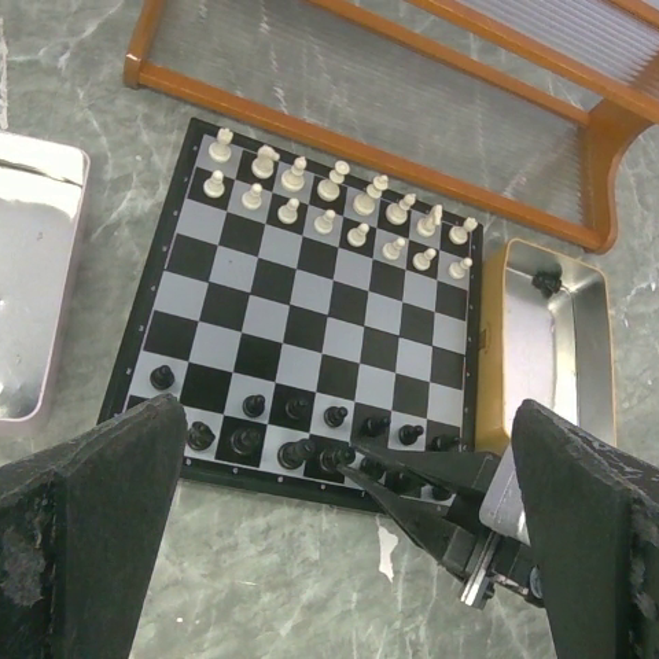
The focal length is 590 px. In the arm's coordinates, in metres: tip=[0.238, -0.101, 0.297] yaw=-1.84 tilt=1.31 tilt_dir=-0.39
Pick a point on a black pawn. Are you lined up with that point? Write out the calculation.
Black pawn: pixel (164, 376)
Going straight down, the gripper lands at: (183, 513)
Gap right in the image ≈ -0.026 m
Gap up in the image ≈ 0.084 m
Image right, in the arm's axes = (cos(yaw), sin(yaw)) = (cos(-1.84), sin(-1.84)) = (-0.266, -0.964)
Image up, in the arm's axes = (-sin(yaw), cos(yaw)) = (0.964, -0.266)
Move = gap right * image right + gap up * image up = -0.026 * (-0.266, -0.964) + 0.084 * (0.964, -0.266) = (0.088, 0.003) m
Goal = tip + move = (0.238, -0.101) + (0.088, 0.003) = (0.326, -0.098) m
Length of the move = sqrt(0.088^2 + 0.003^2) = 0.088 m
Lined up (within 0.02 m)? 0.088 >= 0.02, so no
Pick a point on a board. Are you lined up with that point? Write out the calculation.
Board: pixel (276, 312)
Going straight down, the gripper lands at: (183, 513)
Gap right in the image ≈ 0.048 m
Gap up in the image ≈ 0.149 m
Image right, in the arm's axes = (cos(yaw), sin(yaw)) = (cos(-1.84), sin(-1.84)) = (-0.266, -0.964)
Image up, in the arm's axes = (-sin(yaw), cos(yaw)) = (0.964, -0.266)
Move = gap right * image right + gap up * image up = 0.048 * (-0.266, -0.964) + 0.149 * (0.964, -0.266) = (0.131, -0.086) m
Goal = tip + move = (0.238, -0.101) + (0.131, -0.086) = (0.369, -0.187) m
Length of the move = sqrt(0.131^2 + (-0.086)^2) = 0.157 m
Lined up (within 0.02 m)? 0.157 >= 0.02, so no
